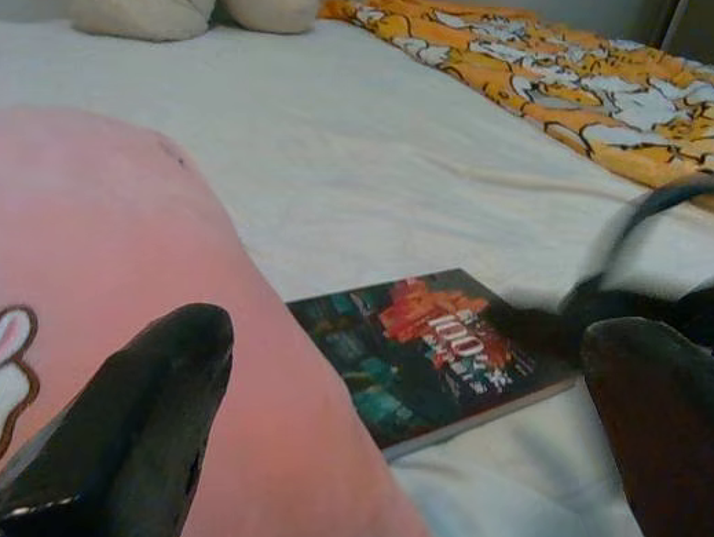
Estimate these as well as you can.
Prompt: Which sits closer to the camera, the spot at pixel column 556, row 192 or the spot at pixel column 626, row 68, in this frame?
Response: spot at pixel column 556, row 192

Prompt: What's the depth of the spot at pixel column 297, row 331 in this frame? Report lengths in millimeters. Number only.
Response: 281

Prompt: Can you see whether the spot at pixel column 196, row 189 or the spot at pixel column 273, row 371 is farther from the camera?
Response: spot at pixel column 196, row 189

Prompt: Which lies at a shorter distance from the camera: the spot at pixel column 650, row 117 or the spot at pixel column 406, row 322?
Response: spot at pixel column 406, row 322

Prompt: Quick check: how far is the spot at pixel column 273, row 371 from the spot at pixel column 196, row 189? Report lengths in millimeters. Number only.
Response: 150

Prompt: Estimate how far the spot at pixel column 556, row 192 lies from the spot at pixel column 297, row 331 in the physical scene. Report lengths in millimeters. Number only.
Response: 488

